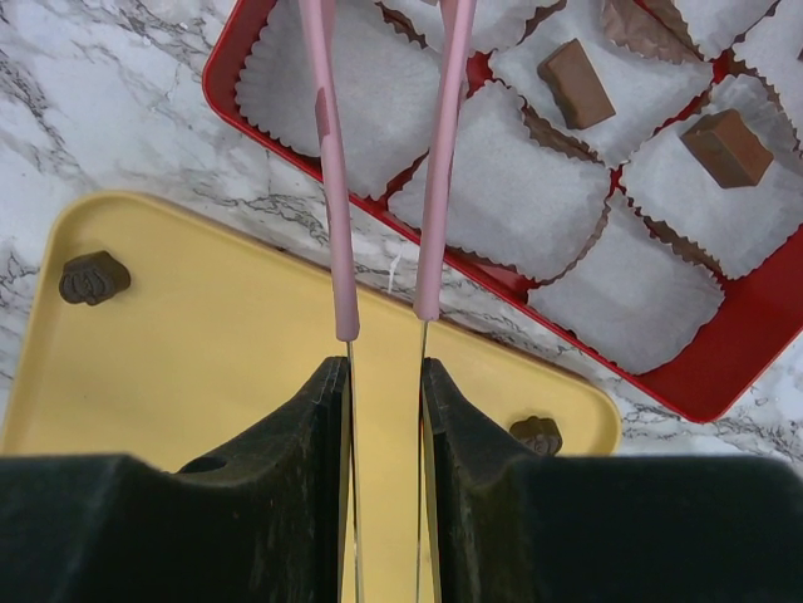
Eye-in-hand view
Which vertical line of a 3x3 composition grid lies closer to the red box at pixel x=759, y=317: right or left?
right

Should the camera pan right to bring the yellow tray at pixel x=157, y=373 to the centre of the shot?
no

